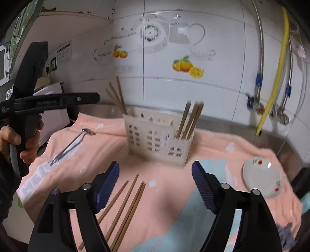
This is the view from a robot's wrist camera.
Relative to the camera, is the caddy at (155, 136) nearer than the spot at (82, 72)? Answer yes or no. yes
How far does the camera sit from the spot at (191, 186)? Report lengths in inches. 11.3
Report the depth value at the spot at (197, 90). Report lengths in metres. 0.351
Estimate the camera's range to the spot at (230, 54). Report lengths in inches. 9.7
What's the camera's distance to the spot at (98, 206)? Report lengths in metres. 0.063
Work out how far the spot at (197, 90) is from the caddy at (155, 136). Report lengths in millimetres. 203
